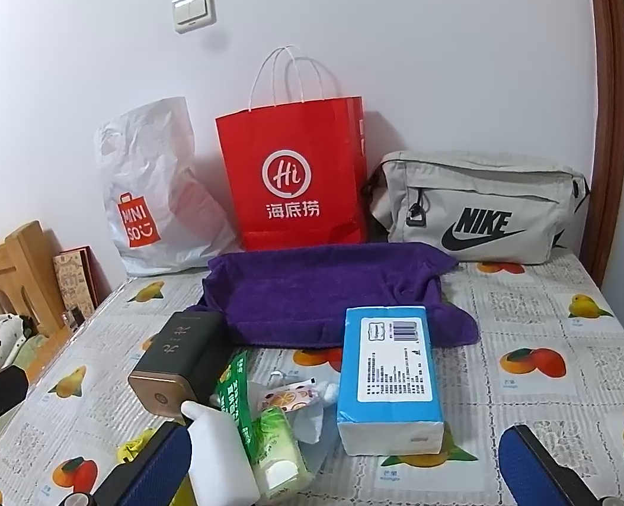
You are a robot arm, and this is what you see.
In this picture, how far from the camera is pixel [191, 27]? roughly 626mm
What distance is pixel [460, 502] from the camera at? roughly 228mm
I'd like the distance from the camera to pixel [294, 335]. roughly 428mm
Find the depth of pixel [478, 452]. roughly 269mm
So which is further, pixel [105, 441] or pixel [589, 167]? pixel [589, 167]
